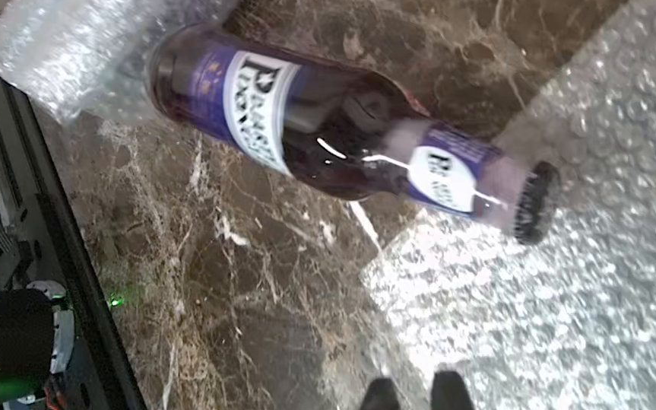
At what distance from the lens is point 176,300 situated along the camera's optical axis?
33.9 cm

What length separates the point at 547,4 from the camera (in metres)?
0.20

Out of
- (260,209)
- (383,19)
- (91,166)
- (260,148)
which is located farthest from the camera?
(91,166)

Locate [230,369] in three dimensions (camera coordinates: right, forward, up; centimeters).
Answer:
(-4.9, 30.7, -7.9)

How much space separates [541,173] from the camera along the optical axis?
0.18 m

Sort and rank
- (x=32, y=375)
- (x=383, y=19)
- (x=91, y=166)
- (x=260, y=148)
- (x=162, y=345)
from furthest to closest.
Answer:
(x=91, y=166), (x=32, y=375), (x=162, y=345), (x=383, y=19), (x=260, y=148)

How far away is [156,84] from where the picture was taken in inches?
9.96

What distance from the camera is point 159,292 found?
13.77 inches

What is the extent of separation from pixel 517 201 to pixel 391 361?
10.4 cm

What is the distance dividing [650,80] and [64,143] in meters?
0.41

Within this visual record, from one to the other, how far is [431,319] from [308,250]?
0.248 feet

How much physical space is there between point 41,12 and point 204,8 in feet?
0.36

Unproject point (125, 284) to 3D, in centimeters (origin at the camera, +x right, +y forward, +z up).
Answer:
(-12.6, 37.1, -4.3)

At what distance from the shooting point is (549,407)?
0.656 ft

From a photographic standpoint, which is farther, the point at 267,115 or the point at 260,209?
the point at 260,209

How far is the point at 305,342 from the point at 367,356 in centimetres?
3.7

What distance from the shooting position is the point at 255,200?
30.4 cm

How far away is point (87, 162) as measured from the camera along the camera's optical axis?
16.21 inches

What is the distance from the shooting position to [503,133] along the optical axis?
212 millimetres

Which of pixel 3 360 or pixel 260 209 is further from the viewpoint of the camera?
pixel 3 360

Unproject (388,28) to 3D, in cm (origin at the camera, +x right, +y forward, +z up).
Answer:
(3.2, 25.1, 8.5)

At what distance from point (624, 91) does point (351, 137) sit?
0.353 ft

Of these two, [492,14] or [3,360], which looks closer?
[492,14]
